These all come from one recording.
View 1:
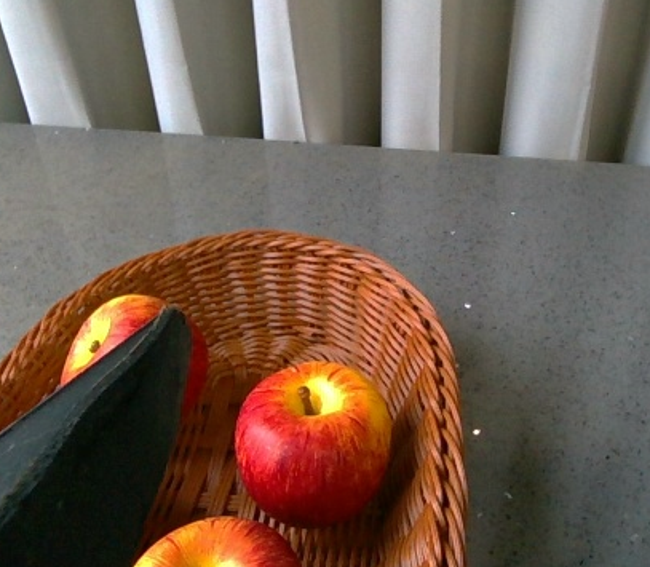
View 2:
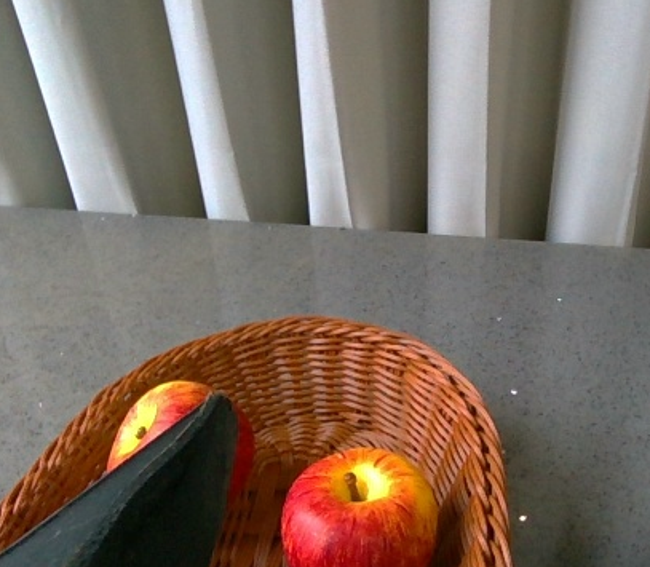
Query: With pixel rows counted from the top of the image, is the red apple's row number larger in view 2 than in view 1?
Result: yes
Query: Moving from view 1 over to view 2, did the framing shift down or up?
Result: up
